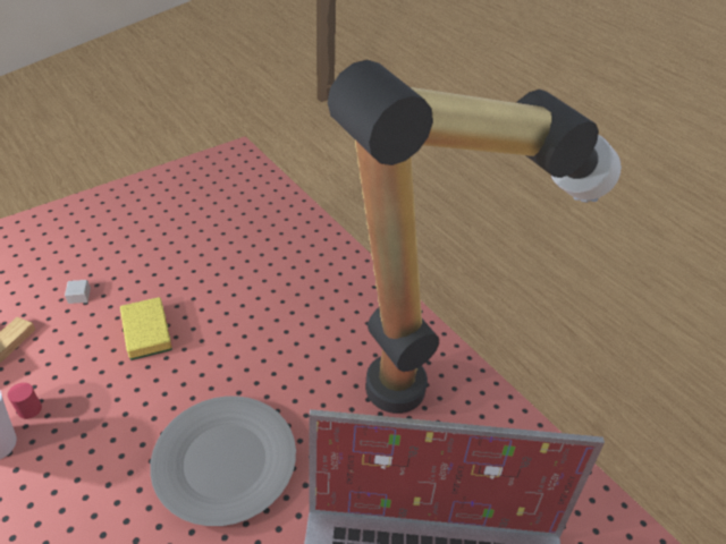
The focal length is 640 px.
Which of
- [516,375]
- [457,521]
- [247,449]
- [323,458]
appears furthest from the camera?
[516,375]

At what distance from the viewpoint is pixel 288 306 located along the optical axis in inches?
44.64

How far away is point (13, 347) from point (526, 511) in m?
0.82

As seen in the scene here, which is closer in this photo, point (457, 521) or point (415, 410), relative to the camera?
point (457, 521)

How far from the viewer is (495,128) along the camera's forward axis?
2.204 feet

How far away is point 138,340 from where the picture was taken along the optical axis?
3.381ft

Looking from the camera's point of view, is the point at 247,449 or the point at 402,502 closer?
the point at 402,502

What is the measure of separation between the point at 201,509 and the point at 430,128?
1.909 ft

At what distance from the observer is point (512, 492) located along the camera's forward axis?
0.80 meters

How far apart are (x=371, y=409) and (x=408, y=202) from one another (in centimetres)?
41.0

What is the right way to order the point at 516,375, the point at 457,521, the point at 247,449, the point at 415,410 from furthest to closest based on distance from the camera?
the point at 516,375
the point at 415,410
the point at 247,449
the point at 457,521

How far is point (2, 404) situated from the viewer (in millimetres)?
864

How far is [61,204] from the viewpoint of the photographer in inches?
51.27

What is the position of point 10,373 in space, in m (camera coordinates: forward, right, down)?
(1.006, -0.552, 0.159)

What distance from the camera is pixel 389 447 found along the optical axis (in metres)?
0.76

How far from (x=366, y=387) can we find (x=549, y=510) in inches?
12.52

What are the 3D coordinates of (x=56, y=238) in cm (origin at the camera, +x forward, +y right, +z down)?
(123.0, -58.8, -6.4)

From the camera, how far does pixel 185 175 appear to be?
1392 millimetres

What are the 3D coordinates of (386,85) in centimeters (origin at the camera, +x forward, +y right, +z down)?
(59.6, 2.2, -17.3)

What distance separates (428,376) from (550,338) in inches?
44.18

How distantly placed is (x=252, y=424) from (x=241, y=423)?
17 mm

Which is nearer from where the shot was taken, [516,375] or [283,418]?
[283,418]

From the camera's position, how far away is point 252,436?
943 mm
